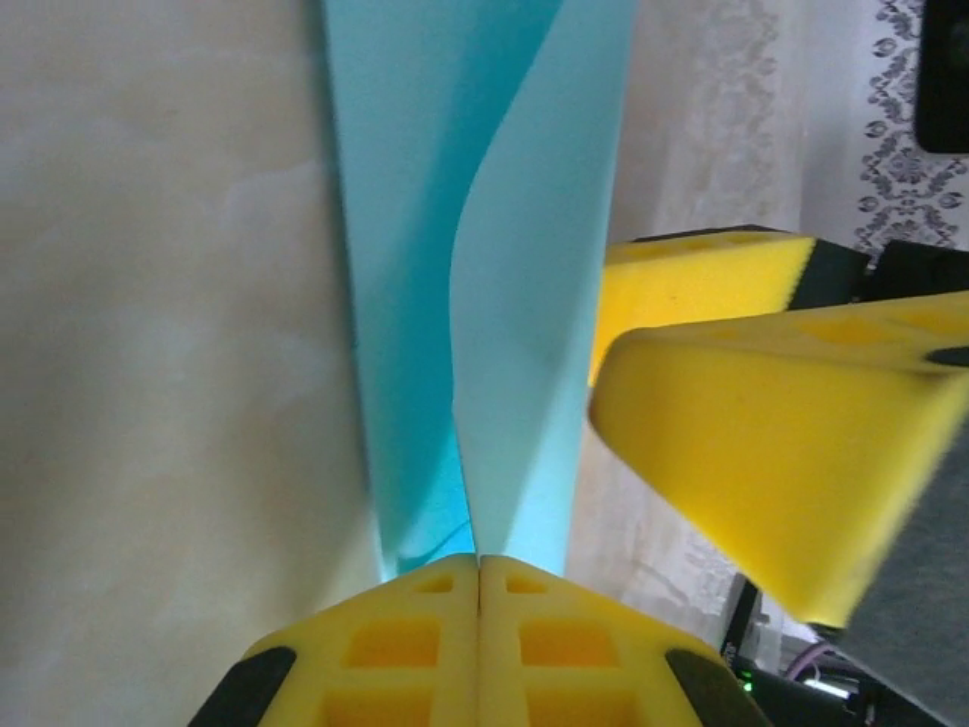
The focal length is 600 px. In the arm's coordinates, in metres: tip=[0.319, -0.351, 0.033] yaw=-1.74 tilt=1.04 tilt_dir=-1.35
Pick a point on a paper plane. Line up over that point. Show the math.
Paper plane: pixel (500, 303)
Where the gripper would land: (414, 565)
Gap right in the picture ≈ 0.009 m
Gap up in the picture ≈ 0.044 m
Picture right, in the arm's axes = (cos(yaw), sin(yaw)) = (cos(-1.74), sin(-1.74)) = (-0.168, -0.986)
Picture up, in the arm's axes = (-sin(yaw), cos(yaw)) = (0.986, -0.168)
Move = gap right · picture right + gap up · picture up = 0.009 · (-0.168, -0.986) + 0.044 · (0.986, -0.168) = (0.042, -0.016) m
Target = tip + move = (0.319, -0.351) + (0.042, -0.016) = (0.361, -0.367) m
Distance to move = √(0.042² + (-0.016)²) = 0.045 m
Lined up before the move (within 0.02 m)? 0.045 ≥ 0.02, so no
